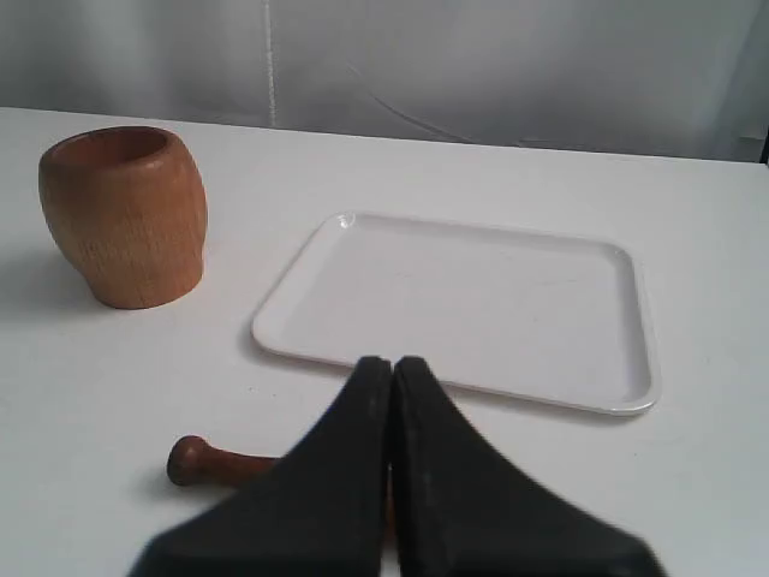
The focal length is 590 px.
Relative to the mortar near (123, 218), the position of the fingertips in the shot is lower.
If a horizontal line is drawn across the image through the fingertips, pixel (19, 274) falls above it.
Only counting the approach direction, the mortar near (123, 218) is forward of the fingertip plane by 27 centimetres.
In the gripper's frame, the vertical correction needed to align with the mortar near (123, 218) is 3 centimetres down.
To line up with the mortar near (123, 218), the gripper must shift left.
